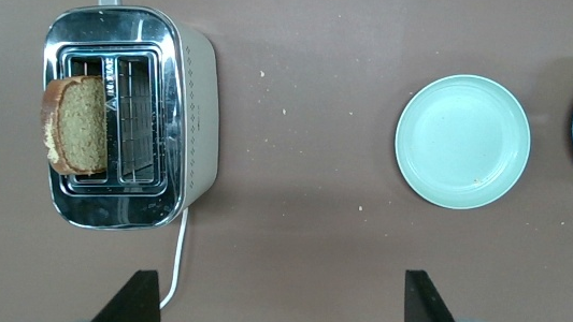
- Where should a text box go to avoid covering the toaster, left or right?
- Right.
- If this photo were rotated a quarter turn anticlockwise, which part would the toaster end up in, top or bottom?
- Bottom.
